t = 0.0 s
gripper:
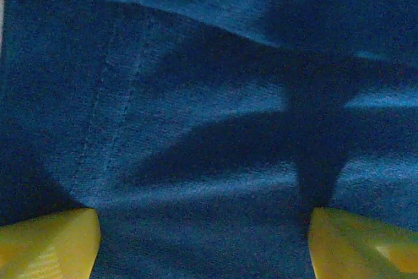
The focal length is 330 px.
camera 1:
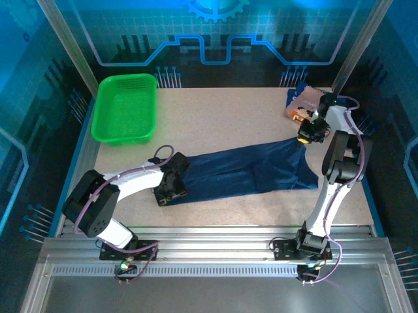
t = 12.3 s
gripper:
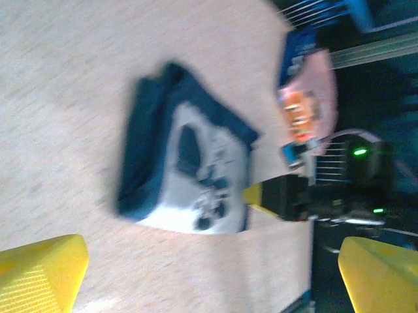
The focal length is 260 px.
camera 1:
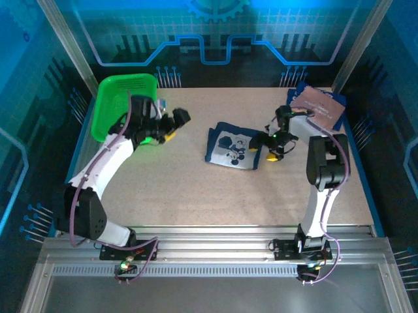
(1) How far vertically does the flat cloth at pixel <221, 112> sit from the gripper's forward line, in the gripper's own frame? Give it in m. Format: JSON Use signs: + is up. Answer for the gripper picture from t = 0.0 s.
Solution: {"up_m": 0.035}
